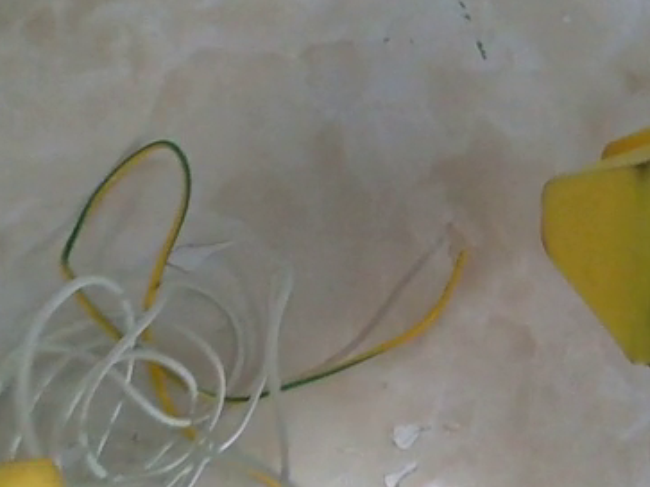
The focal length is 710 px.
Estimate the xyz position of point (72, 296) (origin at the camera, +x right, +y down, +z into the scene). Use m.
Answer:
(-0.058, 0.012, 0.165)

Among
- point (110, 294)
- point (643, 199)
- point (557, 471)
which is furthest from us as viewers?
point (557, 471)

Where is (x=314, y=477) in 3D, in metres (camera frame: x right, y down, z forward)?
(-0.002, 0.058, 0.175)

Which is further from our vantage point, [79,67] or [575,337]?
[575,337]

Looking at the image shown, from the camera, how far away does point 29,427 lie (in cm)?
15.7

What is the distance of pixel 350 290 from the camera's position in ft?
0.62

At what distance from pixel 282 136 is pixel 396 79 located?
1.63 inches

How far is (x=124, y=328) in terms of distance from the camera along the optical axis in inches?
6.58

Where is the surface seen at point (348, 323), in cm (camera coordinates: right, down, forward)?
(0.6, 2.1, 18.6)

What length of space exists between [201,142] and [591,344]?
0.425 feet

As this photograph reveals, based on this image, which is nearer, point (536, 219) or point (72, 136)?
point (72, 136)

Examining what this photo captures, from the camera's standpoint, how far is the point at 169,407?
16.7 centimetres

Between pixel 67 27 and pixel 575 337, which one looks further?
pixel 575 337

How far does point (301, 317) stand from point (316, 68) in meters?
0.07

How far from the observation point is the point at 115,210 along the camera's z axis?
0.565 ft

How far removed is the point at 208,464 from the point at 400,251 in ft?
0.24

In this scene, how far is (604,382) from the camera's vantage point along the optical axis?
0.21 meters

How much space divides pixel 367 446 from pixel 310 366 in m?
0.03

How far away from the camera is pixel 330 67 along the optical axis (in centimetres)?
20.0

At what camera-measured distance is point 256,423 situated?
0.17m

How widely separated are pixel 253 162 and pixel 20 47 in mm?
62

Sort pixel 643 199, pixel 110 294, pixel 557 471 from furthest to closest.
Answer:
pixel 557 471 → pixel 110 294 → pixel 643 199

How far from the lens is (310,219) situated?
0.619 ft
